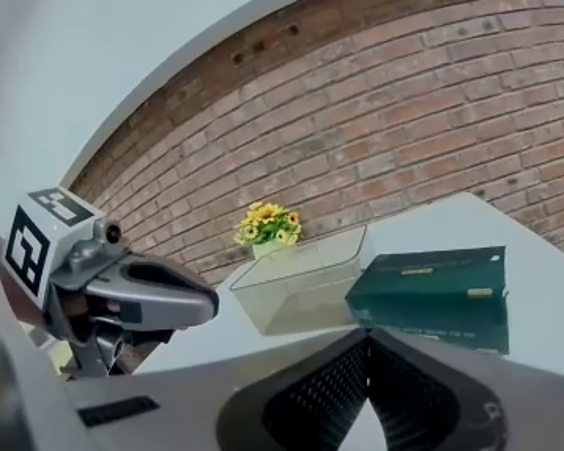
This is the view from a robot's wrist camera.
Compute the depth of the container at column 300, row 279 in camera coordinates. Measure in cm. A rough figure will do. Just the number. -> 31
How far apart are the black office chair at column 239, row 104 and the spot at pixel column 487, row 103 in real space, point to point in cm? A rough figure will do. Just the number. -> not found
